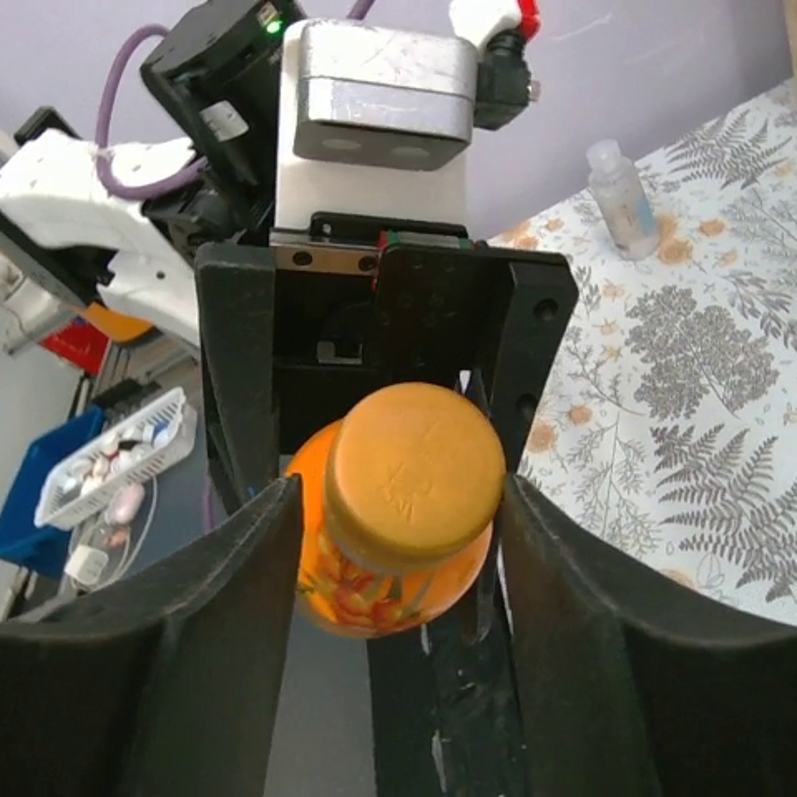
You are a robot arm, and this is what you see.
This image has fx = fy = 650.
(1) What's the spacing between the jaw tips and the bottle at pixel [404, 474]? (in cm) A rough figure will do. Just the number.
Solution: 1
